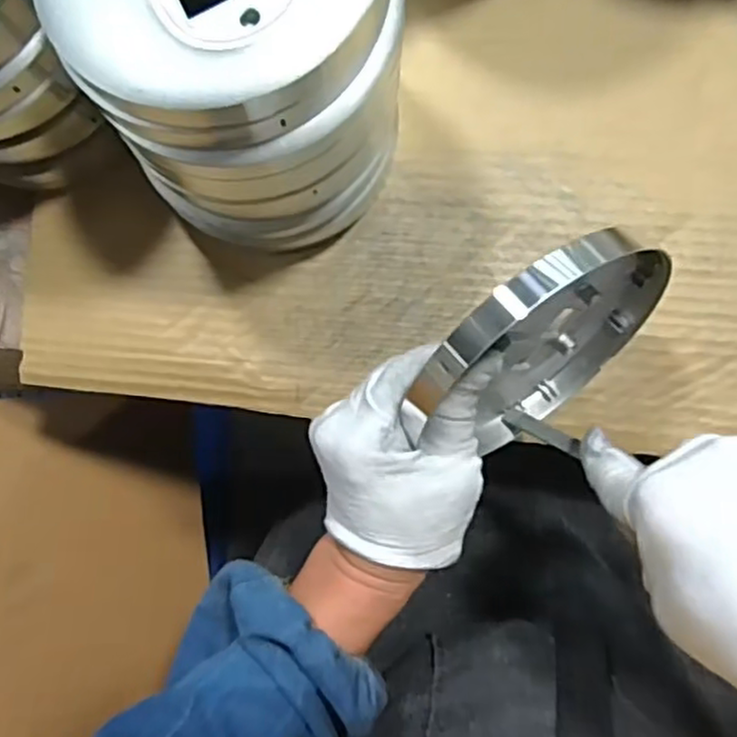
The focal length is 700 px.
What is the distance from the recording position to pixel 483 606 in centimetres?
43.3

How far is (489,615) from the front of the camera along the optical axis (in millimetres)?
432

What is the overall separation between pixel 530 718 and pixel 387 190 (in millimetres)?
282

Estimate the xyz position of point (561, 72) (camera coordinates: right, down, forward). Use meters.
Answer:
(0.103, -0.162, 0.392)

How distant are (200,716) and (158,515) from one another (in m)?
0.32

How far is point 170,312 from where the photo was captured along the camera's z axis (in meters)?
0.39

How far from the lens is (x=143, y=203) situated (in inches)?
15.56

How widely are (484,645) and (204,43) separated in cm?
32.6

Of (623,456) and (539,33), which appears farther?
(539,33)

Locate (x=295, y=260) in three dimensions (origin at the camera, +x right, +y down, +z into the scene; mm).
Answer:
(-43, -62, 395)

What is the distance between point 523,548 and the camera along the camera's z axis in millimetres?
430

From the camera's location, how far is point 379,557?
31.7 cm

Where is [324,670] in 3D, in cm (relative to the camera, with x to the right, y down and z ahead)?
(-2.0, 12.8, 29.9)

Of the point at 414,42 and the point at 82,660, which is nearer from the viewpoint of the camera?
the point at 414,42

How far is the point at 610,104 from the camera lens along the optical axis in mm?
387

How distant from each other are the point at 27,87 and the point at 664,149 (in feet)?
1.05

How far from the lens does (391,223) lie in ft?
1.29

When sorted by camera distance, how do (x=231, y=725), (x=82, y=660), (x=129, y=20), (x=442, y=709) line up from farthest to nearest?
(x=82, y=660), (x=442, y=709), (x=231, y=725), (x=129, y=20)

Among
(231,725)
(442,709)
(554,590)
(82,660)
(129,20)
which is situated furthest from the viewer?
(82,660)

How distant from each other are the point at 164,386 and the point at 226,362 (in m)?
0.04

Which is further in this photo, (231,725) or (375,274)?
(375,274)

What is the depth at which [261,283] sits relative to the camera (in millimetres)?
397

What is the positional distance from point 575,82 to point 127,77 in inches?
9.96
